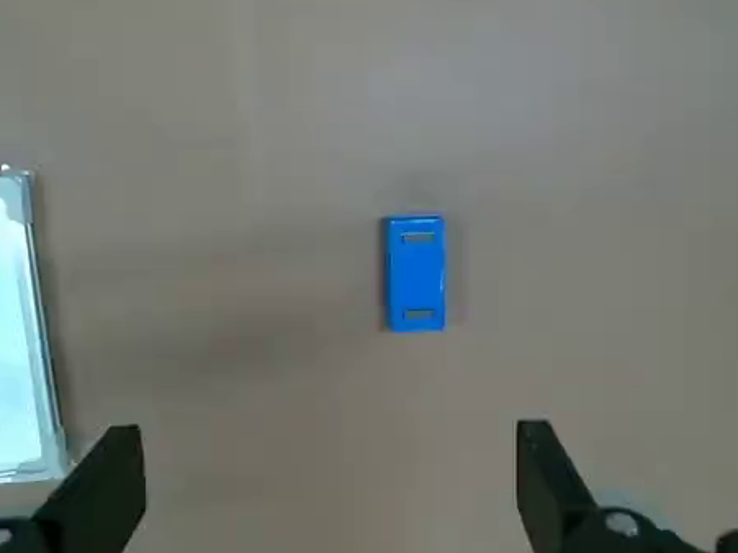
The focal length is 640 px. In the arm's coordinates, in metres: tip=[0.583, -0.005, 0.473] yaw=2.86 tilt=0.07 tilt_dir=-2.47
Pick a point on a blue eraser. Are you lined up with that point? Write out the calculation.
Blue eraser: at (413, 234)
Where the gripper would land: (344, 232)
Offset right in the image ≈ 0.064 m
Offset up in the image ≈ 0.000 m
Image right, in the arm's axes = (cos(yaw), sin(yaw)) = (cos(2.86), sin(2.86)) = (-0.961, 0.278)
Image up, in the arm's axes = (-sin(yaw), cos(yaw)) = (-0.278, -0.961)
Move = offset right × image right + offset up × image up = 0.064 × (-0.961, 0.278) + 0.000 × (-0.278, -0.961) = (-0.062, 0.018) m
New position = tip + move = (0.583, -0.005) + (-0.062, 0.018) = (0.521, 0.013) m
Length of the move = √((-0.062)² + 0.018²) = 0.065 m
Lined up (within 0.02 m)? 0.065 ≥ 0.02, so no
